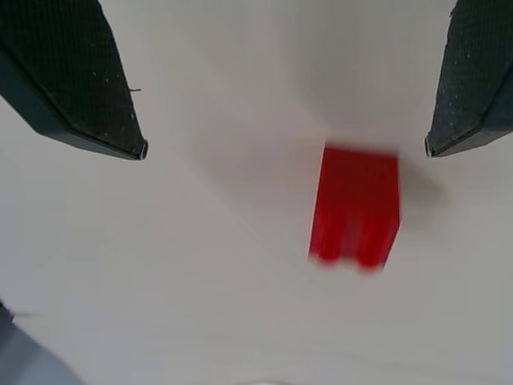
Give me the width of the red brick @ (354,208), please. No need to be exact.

Roughly 3 cm.

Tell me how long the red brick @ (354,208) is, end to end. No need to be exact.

Roughly 4 cm.

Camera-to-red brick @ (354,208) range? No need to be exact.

Roughly 15 cm.

